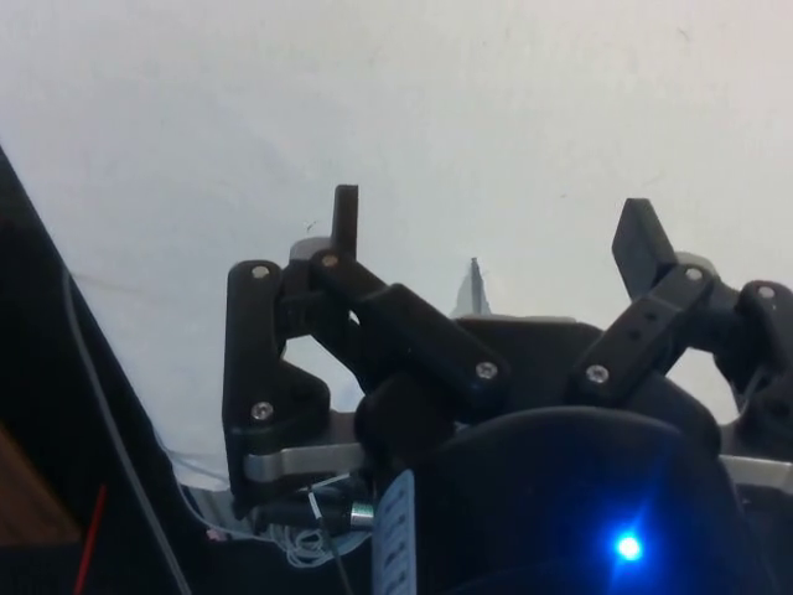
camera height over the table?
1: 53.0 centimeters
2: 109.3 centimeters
1
